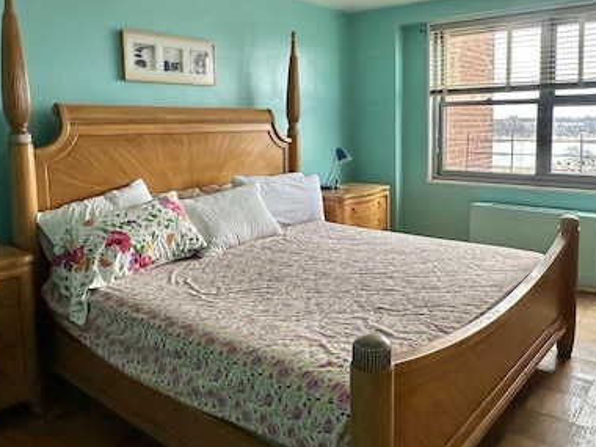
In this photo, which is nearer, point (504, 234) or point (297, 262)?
point (297, 262)

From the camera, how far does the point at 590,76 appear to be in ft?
10.5

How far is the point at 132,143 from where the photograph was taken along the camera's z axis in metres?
2.84

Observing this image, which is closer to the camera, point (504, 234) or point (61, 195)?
point (61, 195)

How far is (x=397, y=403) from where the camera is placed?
50.5 inches

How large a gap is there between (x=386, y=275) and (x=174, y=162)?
1555 millimetres

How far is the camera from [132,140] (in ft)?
9.31

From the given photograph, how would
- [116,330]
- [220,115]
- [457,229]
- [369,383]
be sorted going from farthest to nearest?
[457,229], [220,115], [116,330], [369,383]

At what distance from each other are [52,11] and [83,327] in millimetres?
1607

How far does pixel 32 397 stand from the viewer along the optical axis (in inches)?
93.7

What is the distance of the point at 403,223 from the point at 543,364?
7.04ft

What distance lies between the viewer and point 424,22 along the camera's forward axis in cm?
385

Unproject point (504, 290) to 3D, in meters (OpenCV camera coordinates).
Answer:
(0.88, 0.28, 1.98)

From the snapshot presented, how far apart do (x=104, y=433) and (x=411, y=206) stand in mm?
3027

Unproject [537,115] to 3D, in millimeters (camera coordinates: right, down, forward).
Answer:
(1910, -859, 3526)

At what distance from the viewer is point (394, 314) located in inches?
70.7

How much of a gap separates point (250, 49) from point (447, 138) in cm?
189

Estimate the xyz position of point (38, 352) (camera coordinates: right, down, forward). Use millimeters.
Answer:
(-1200, 587, 2488)

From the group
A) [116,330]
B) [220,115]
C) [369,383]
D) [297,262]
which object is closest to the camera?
[369,383]

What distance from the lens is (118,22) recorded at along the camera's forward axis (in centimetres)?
278

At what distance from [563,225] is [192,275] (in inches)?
73.9

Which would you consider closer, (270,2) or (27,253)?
(27,253)

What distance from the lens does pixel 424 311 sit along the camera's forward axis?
1805 mm
